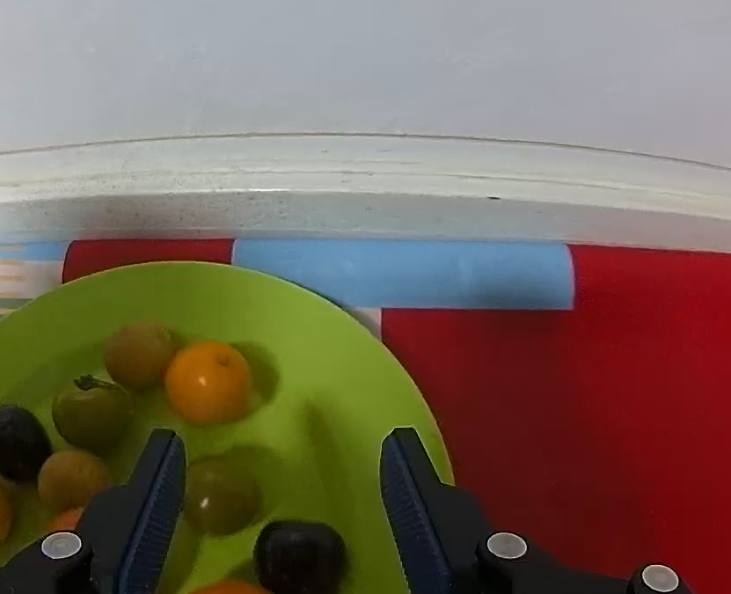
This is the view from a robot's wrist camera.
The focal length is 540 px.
### Quick one: depth of the surface at (526,553) (millimetres)? No need to be exact.
79

### What depth does the camera see the surface at (448,177) at (millimetres)? No need to be exact.
230

### i need the depth for the surface at (392,265)
Report lengths in millimetres. No need to be exact.
237

